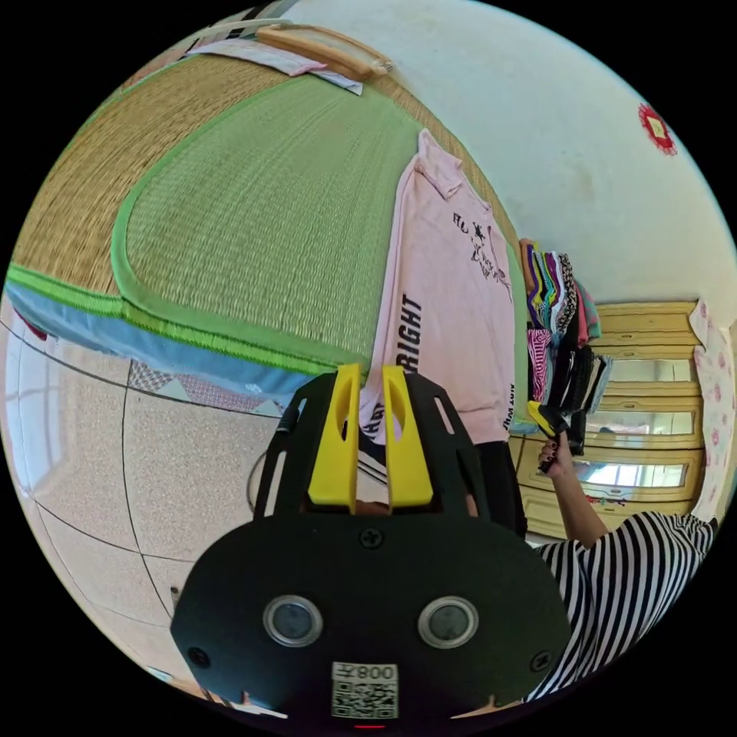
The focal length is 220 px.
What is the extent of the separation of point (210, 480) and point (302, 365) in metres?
0.83

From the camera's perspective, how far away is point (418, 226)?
348 millimetres

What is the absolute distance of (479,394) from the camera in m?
0.47

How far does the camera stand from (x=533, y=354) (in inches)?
37.09

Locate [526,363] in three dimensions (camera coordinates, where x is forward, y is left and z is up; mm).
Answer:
(926, -769, 57)

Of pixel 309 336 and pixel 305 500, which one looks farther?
pixel 309 336

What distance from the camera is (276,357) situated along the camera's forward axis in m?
0.20

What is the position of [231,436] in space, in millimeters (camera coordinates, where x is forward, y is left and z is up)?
(716, 550, -239)

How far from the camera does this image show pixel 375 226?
11.05 inches

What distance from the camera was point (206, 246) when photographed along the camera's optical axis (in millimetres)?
143

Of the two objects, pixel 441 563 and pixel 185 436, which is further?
pixel 185 436

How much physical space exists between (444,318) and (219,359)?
363 millimetres

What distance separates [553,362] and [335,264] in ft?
5.40

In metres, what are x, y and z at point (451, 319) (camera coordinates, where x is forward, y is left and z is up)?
(0.403, -0.156, 0.109)

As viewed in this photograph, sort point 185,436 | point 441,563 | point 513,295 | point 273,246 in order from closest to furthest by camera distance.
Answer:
point 441,563, point 273,246, point 185,436, point 513,295

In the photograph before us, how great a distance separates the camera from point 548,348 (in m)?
1.23

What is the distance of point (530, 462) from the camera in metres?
1.58

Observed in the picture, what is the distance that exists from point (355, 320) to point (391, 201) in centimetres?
24.8

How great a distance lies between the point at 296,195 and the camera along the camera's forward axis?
0.20 meters

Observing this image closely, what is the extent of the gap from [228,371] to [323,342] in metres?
0.11

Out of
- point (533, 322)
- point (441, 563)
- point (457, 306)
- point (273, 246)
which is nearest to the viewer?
point (441, 563)

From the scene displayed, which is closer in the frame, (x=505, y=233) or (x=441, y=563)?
(x=441, y=563)

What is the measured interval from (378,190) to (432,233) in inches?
5.78
